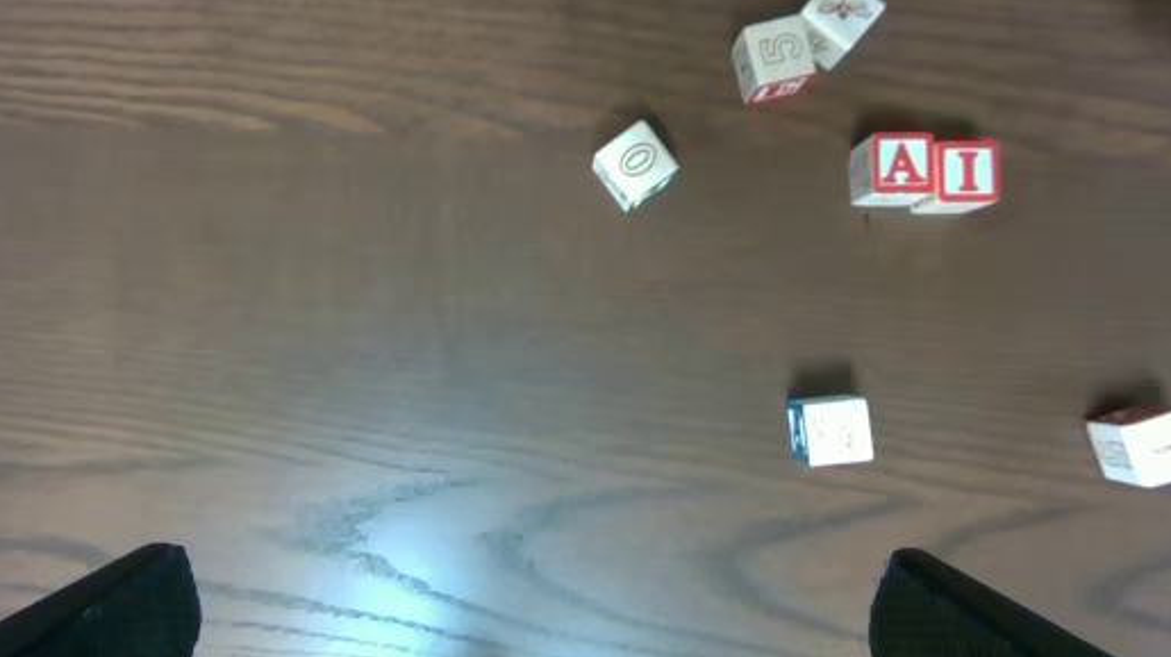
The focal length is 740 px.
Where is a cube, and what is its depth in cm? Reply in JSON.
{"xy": [828, 421], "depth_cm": 35.2}
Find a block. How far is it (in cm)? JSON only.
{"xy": [1147, 439], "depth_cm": 34.5}
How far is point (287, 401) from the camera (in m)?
0.396
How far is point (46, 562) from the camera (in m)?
0.400
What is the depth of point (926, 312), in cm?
38.1
